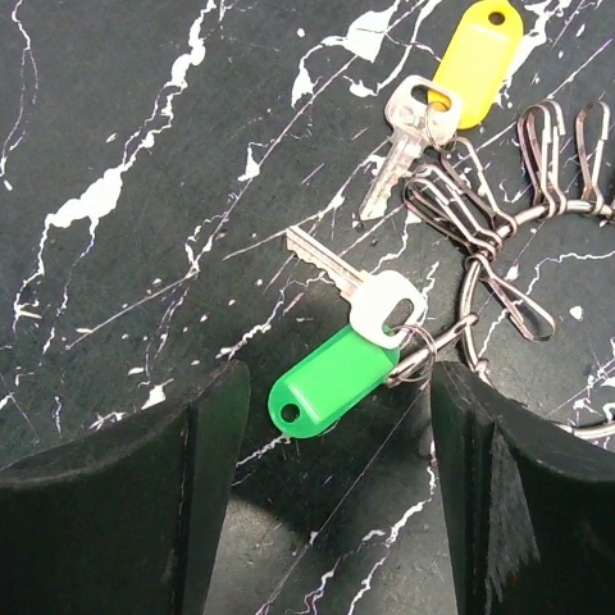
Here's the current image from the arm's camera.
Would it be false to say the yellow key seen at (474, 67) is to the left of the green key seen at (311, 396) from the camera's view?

yes

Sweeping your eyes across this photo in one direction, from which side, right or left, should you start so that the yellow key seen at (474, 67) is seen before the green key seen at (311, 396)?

right

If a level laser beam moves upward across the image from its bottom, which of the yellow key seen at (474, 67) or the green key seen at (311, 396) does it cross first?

the green key

